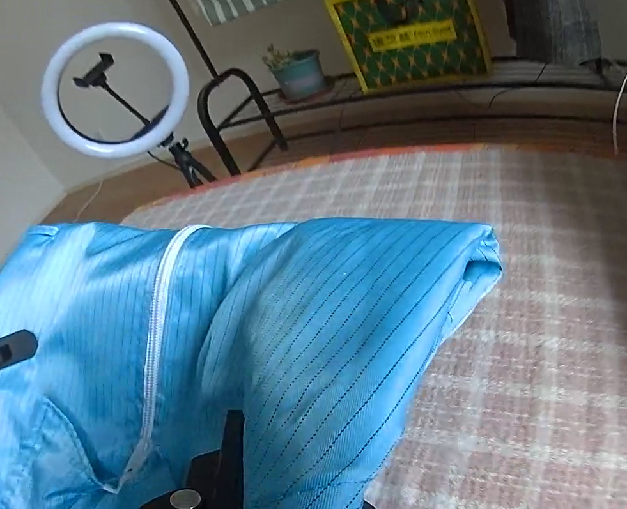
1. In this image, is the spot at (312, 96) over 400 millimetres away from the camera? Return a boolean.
true
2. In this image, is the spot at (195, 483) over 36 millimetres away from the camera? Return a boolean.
true
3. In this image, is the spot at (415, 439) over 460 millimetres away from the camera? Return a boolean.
false
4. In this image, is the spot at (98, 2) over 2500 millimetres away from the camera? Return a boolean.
false
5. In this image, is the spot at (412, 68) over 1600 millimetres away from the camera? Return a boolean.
false
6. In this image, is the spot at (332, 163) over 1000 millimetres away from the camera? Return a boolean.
false
